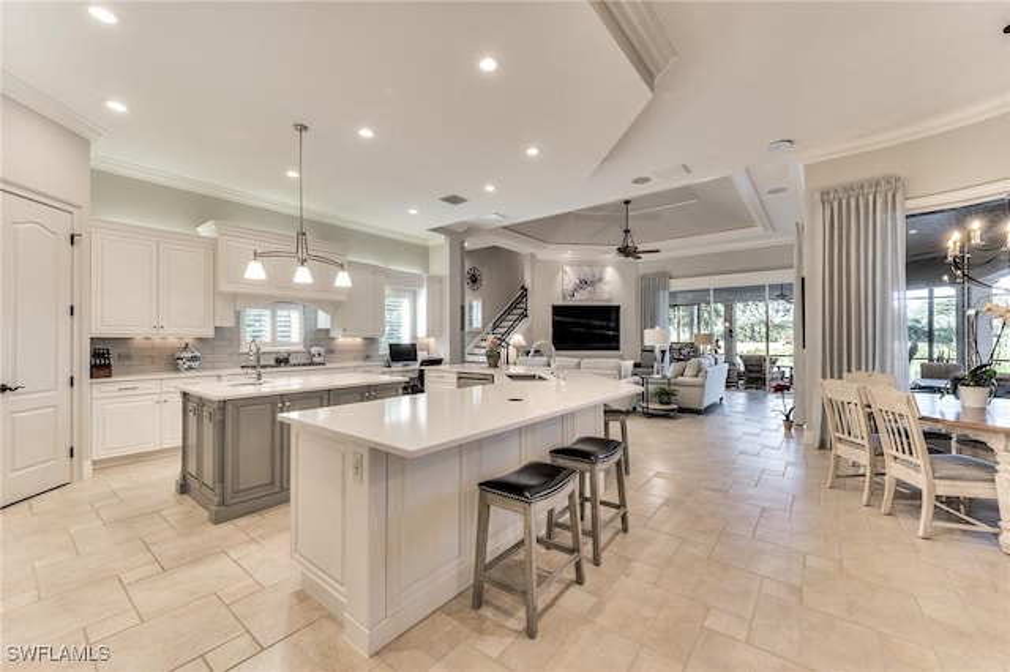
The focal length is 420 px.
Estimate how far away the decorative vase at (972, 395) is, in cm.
312.5
